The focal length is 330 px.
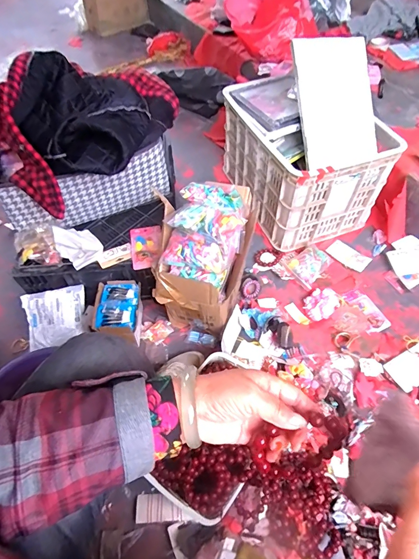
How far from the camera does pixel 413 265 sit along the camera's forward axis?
3.336 ft

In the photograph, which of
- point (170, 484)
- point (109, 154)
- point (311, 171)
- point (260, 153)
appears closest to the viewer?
point (170, 484)

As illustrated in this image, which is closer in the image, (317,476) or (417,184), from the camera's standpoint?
(317,476)

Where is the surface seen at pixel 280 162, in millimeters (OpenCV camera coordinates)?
(193, -315, 901)

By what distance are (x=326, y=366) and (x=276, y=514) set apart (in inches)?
14.09

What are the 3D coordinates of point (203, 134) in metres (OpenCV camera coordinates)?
(-0.029, -0.647, 1.492)

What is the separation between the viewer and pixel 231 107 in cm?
107.7

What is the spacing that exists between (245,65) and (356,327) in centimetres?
132.9

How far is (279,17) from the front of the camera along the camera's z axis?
131.6 cm

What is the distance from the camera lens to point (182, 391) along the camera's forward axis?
0.32 metres

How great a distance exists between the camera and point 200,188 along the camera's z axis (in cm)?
76.1

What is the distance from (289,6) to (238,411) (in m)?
1.60

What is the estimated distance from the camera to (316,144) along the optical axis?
2.970 feet

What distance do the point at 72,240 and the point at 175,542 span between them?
26.57 inches

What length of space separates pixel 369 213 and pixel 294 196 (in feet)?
1.16

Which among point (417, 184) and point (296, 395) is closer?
point (296, 395)

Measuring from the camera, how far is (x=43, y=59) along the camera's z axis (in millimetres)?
674

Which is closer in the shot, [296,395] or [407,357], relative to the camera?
[296,395]

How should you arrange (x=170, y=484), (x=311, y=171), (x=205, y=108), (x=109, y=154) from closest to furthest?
(x=170, y=484), (x=109, y=154), (x=311, y=171), (x=205, y=108)

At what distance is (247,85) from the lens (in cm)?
110.8

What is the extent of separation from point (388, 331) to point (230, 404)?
30.78 inches

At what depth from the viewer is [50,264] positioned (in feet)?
2.69

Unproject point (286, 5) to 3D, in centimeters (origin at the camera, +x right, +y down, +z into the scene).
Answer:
(30.4, -108.1, 131.6)
